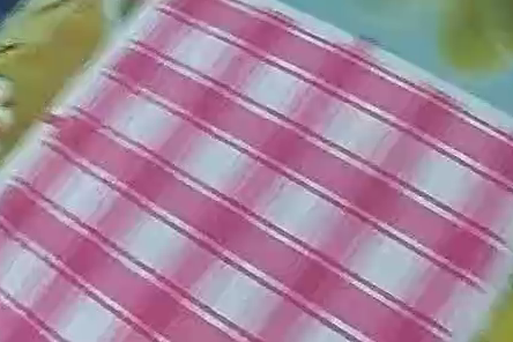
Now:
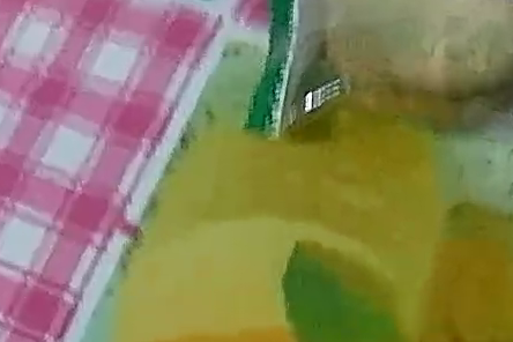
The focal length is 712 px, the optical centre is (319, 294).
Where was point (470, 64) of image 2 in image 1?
out of view
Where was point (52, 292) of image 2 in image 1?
out of view
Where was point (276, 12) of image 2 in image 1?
out of view
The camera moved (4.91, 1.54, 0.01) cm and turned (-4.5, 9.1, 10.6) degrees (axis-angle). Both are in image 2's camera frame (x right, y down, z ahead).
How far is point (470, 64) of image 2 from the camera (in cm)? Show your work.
In image 1: out of view, so can't triangulate
Depth by eye ≈ 15.3 cm
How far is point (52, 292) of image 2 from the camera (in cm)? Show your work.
In image 1: out of view, so can't triangulate
Depth by eye ≈ 15.6 cm
